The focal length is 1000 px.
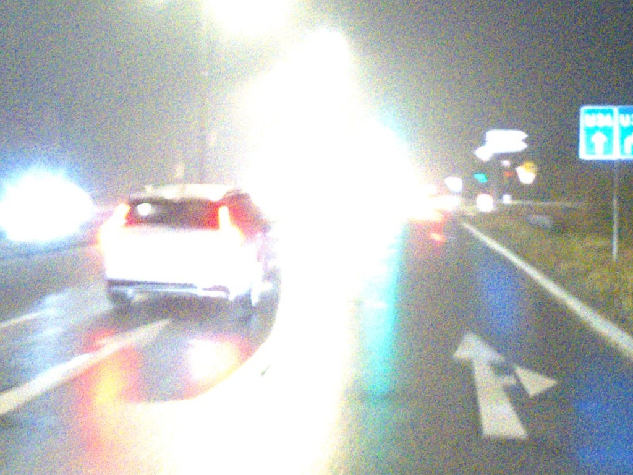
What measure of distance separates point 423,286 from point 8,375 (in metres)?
9.59

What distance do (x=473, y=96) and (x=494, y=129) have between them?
8.51ft

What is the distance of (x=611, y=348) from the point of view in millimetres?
10205

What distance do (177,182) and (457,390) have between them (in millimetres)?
4447

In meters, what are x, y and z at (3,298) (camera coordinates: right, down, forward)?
(-4.02, 0.74, 12.92)

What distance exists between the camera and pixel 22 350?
30.0 feet

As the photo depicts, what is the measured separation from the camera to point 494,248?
68716mm

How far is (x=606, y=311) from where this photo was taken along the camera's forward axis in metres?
12.4

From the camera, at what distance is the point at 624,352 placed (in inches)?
393

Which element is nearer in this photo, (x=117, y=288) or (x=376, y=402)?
(x=376, y=402)

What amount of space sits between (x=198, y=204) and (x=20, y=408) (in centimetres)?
460

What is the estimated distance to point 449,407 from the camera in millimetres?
7317

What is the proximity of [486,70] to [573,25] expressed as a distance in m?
50.6

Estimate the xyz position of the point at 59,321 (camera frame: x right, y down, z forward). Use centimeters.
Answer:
(-276, 86, 1081)

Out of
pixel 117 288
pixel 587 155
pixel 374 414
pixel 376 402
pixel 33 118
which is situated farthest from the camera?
pixel 33 118

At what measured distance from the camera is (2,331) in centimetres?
1041

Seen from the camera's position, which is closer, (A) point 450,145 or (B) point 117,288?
(B) point 117,288

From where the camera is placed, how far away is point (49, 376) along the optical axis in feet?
26.1

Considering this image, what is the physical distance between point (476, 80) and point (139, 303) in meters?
59.2

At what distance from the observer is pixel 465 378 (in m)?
8.44

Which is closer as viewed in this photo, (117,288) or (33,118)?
(117,288)

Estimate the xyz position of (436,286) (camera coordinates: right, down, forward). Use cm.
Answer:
(197, 76, 1641)

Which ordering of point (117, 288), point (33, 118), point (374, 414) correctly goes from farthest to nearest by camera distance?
point (33, 118), point (117, 288), point (374, 414)
